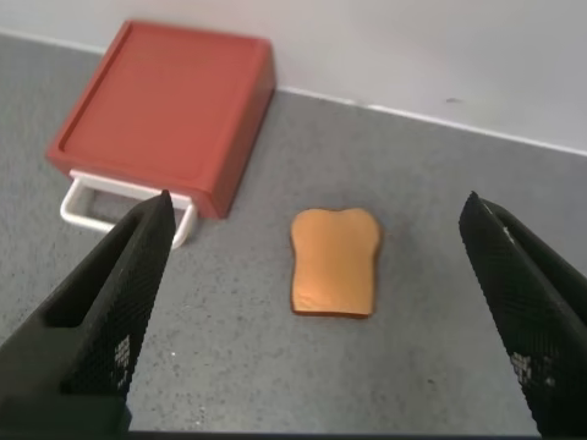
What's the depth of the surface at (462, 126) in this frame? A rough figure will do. 0.50 m
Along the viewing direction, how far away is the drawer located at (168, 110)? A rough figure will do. 0.45 m
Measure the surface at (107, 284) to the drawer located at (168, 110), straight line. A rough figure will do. 0.39 m
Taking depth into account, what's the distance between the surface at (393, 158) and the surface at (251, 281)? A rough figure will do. 0.23 m
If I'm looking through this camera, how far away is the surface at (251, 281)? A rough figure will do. 0.43 m
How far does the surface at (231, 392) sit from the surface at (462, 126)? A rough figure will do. 0.41 m
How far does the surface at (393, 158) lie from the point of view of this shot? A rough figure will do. 0.49 m
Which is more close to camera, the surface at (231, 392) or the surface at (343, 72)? The surface at (231, 392)
